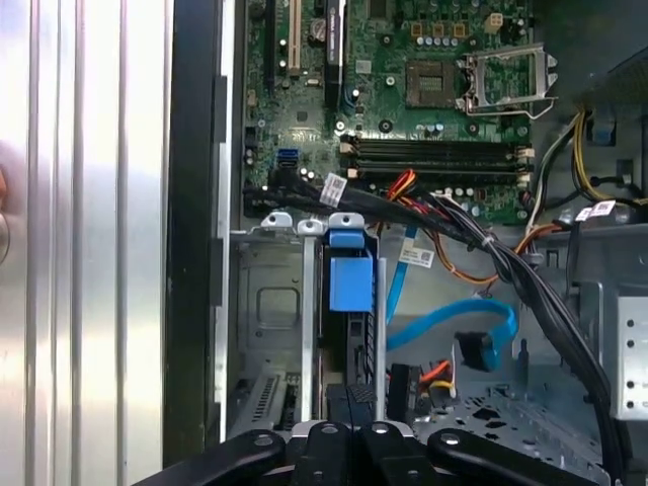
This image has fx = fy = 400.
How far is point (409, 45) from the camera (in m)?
0.34
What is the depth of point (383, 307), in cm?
20.9
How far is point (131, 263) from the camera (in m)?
0.35
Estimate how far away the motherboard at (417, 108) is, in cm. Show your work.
Actual span: about 23.4 cm
Endpoints: (245, 103), (529, 112)
Span in pixels = sqrt((529 - 245)^2 + (112 - 103)^2) = 284 px
Depth = focal length * actual span / span in pixels = 400 * 23.4 / 284 = 33.0 cm
